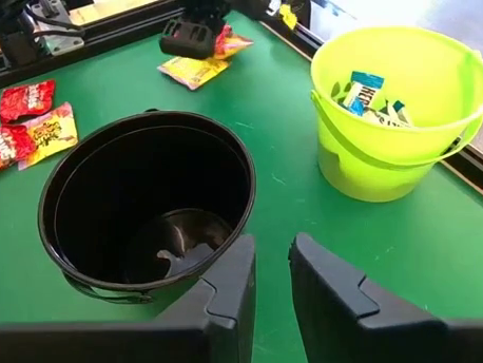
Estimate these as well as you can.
Question: would 10 cm of forward travel leave the gripper short of the green bucket at pixel (377, 157)
(yes/no)
Answer: yes

Question: would 37 cm of forward travel leave the gripper short of the black bucket at pixel (149, 191)
(yes/no)
Answer: no

Question: would 50 cm of forward travel leave the gripper short of the yellow packet at pixel (51, 128)
(yes/no)
Answer: no

Question: Sideways move to line up with the yellow packet at pixel (51, 128), please. Use a full sentence.
Answer: For the fingers to line up with the yellow packet at pixel (51, 128), the hand should shift 25.3 cm to the left.

Question: For this frame, decide whether the end effector is aligned with the green bucket at pixel (377, 157) to within 5 cm. (yes/no)
Answer: no

